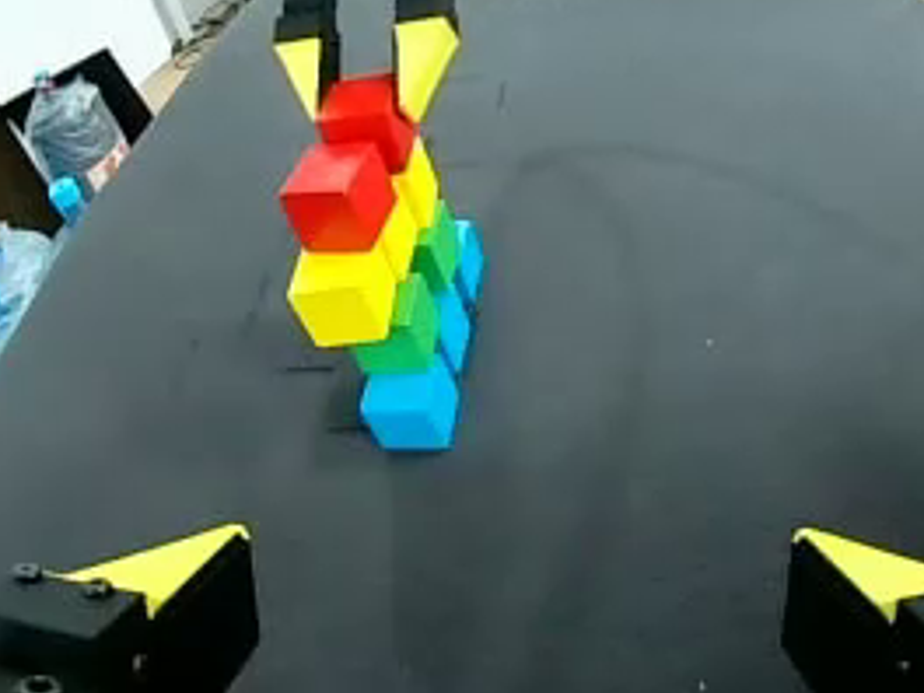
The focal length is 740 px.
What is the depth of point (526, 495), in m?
0.285
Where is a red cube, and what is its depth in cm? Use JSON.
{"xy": [337, 194], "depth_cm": 25.4}
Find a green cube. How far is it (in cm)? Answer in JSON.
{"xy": [407, 351], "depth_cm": 29.1}
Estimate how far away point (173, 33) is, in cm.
281.7
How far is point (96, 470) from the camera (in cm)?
33.6
